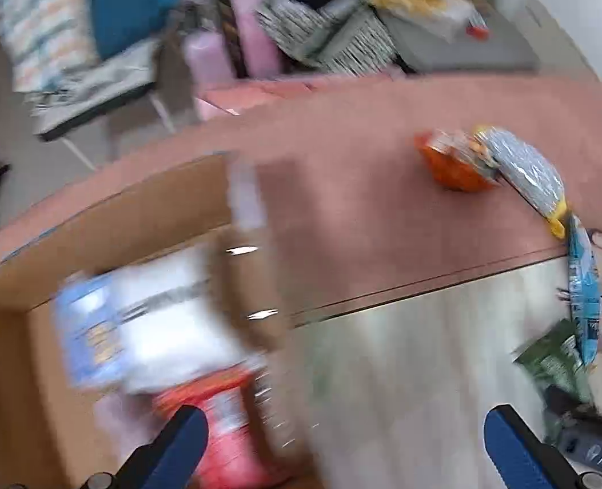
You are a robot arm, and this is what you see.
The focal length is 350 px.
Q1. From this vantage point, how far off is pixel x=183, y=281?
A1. Its depth is about 26.0cm.

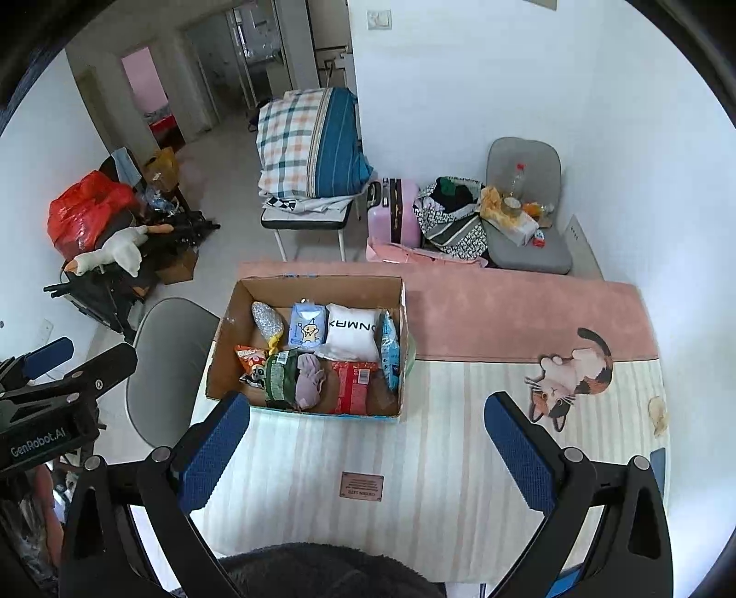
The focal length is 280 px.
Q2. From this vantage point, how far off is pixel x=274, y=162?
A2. Its depth is about 116.3cm.

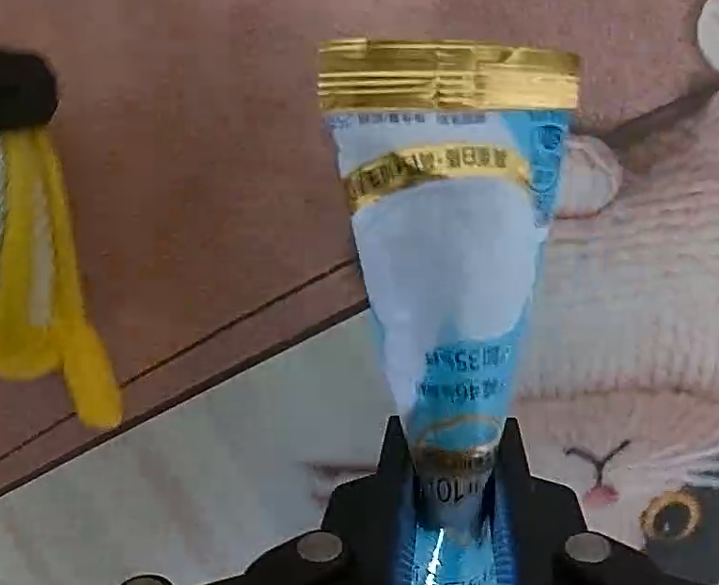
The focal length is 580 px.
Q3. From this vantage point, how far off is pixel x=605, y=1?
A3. Its depth is about 12.5cm.

